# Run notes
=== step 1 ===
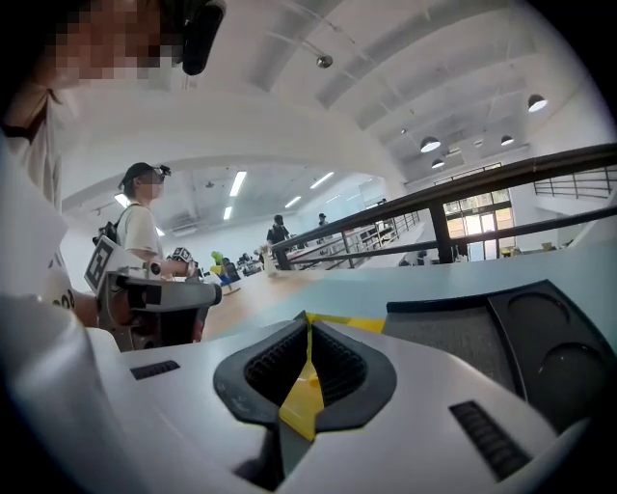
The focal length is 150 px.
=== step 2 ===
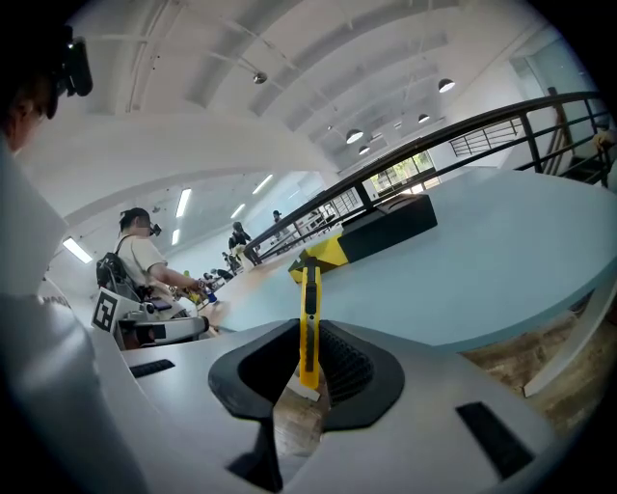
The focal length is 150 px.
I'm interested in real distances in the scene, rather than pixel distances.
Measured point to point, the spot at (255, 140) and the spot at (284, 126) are 6.2 ft apart.
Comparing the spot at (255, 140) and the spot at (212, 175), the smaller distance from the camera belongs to the spot at (212, 175).
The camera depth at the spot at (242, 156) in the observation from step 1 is 4.9 ft.
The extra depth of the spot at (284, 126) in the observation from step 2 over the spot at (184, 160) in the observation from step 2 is 7.8 ft.
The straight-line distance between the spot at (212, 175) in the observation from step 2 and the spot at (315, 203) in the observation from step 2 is 6.1 ft.
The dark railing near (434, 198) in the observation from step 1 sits 1.4 ft from the camera.
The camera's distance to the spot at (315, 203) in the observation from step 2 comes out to 3.3 ft.
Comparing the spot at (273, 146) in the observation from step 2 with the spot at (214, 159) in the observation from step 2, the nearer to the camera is the spot at (214, 159) in the observation from step 2.
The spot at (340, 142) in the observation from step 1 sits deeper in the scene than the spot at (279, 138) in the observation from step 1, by 3.0 ft.
